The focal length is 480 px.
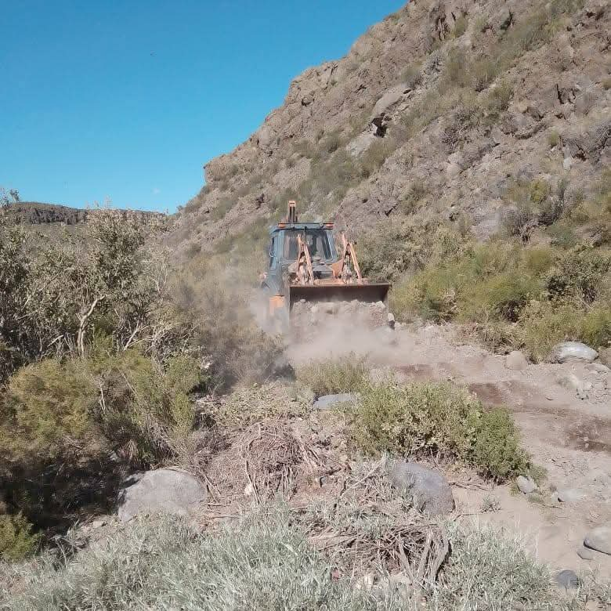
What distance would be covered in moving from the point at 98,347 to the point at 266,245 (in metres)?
15.6

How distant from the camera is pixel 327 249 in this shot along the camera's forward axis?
35.8 ft

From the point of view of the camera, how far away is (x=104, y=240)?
5762 mm

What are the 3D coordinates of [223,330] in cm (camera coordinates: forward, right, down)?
(747, -126, 39)

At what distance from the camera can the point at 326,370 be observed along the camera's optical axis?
273 inches

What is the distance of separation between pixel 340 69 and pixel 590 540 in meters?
34.1

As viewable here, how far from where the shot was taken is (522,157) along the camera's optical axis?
45.8ft

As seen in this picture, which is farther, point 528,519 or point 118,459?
point 118,459

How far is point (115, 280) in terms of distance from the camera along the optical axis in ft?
19.3

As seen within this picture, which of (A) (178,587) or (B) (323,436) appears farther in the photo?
(B) (323,436)

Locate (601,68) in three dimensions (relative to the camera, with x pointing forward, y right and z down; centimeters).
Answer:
(1349, 825, -661)

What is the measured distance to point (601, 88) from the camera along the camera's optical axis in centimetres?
1320

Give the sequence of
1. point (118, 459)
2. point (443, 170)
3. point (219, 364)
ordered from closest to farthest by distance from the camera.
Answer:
point (118, 459) < point (219, 364) < point (443, 170)

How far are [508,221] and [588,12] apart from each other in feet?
25.4

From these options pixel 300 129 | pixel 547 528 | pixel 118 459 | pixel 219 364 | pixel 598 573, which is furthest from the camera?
pixel 300 129

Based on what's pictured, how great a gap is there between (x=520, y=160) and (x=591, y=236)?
459 centimetres

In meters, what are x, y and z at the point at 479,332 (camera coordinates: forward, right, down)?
(8.83, 3.17, 0.49)

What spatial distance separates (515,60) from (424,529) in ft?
58.9

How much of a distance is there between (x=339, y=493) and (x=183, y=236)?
30647 mm

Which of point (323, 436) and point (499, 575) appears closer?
point (499, 575)

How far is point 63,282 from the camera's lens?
5551 millimetres

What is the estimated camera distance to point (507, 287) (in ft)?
29.7

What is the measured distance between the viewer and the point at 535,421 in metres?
5.72
